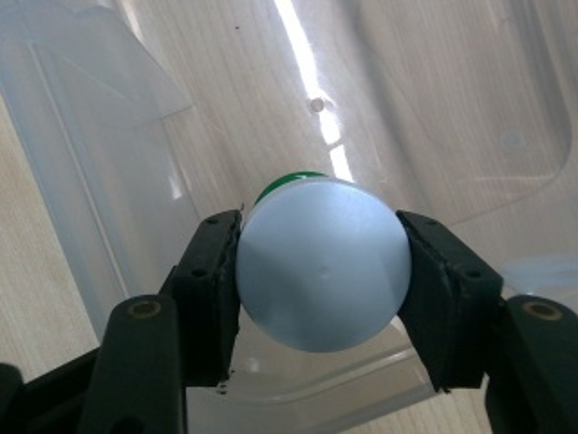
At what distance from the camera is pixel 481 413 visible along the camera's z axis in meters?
0.187

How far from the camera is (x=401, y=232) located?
90 mm

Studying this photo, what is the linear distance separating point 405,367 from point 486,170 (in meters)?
0.099

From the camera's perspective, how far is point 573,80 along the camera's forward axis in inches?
7.03

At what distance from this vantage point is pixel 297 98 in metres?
0.173

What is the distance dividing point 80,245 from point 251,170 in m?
0.084

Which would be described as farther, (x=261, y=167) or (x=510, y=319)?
(x=261, y=167)

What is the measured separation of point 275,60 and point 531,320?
0.473ft

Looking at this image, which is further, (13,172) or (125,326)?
(13,172)

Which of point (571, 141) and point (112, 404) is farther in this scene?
point (571, 141)

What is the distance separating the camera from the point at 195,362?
77 millimetres

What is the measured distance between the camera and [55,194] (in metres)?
0.172

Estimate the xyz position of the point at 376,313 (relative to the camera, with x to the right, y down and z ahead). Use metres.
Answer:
(0.020, 0.022, 0.089)

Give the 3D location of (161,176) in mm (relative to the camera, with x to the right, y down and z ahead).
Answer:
(-57, -18, 173)

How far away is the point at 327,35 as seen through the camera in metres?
0.172

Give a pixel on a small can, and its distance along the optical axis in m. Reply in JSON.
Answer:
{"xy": [320, 275], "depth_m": 0.088}

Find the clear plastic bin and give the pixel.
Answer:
(125, 181)

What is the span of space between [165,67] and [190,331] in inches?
5.24

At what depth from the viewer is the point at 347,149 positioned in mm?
176
